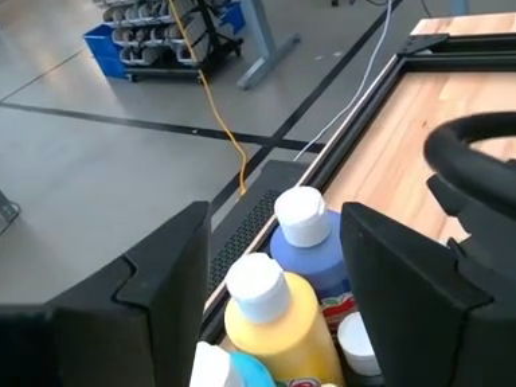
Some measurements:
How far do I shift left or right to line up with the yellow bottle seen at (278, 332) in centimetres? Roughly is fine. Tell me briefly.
1 cm to the right, approximately.

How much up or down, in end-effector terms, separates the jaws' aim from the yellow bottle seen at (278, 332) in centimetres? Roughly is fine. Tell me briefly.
Estimate: 10 cm down.

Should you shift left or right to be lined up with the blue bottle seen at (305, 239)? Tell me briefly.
Right, that's it.

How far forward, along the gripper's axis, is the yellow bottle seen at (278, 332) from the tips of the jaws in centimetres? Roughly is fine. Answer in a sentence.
I'd say 7 cm.

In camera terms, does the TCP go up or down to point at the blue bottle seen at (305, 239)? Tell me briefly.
Needs to go down.

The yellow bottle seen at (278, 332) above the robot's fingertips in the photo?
No.

